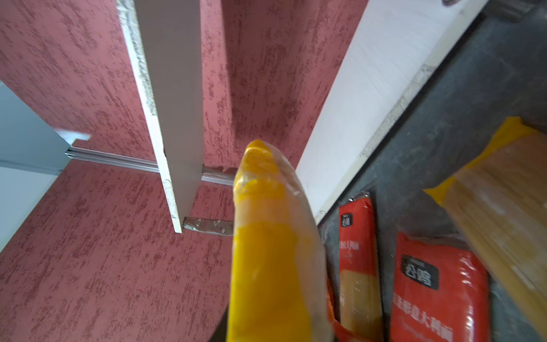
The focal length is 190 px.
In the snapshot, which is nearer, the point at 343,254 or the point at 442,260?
the point at 442,260

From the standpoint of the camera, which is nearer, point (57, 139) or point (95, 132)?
point (95, 132)

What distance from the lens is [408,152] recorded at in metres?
0.27

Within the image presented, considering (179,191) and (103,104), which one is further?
(103,104)

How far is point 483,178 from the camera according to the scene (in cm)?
15.2

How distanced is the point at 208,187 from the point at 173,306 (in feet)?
1.36

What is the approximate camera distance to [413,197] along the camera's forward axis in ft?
0.81

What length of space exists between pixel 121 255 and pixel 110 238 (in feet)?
0.23

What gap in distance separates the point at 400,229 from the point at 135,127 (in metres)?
0.79

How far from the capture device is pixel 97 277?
0.63 meters

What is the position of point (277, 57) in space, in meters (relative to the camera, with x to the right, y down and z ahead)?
(0.018, -0.234, 0.442)

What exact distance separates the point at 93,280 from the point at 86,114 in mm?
505

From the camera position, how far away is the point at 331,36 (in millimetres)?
401

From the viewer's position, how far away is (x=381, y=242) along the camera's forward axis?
288 mm

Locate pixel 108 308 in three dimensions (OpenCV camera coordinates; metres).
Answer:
(-0.499, 0.412, 0.594)

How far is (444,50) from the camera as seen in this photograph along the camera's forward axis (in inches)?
7.02

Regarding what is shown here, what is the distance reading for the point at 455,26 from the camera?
16.6 cm
